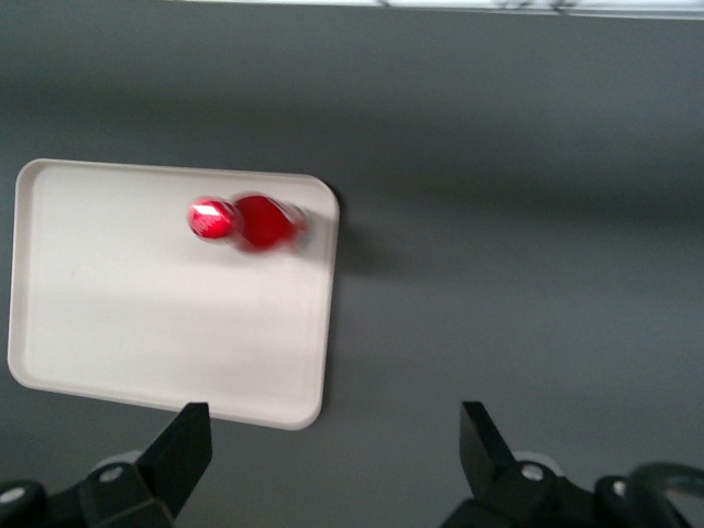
depth of the spot at (169, 68)
Answer: 47.0 centimeters
Looking at this photo, what's the depth of the spot at (388, 287)?
Answer: 45.0 centimeters
What distance is the spot at (637, 410) from the camera at?
Answer: 42.7 centimeters
For this image, determine the depth of the spot at (437, 207).
Answer: 44.2 centimeters
Please tell me the depth of the spot at (150, 231) as seen from the camera.
Answer: 47.8 centimeters
Distance from the spot at (150, 231) to the spot at (388, 287)?
Answer: 27.7 centimeters
Taking depth into account, what's the distance between the spot at (169, 68) and the spot at (437, 80)?
Answer: 29.5 centimeters
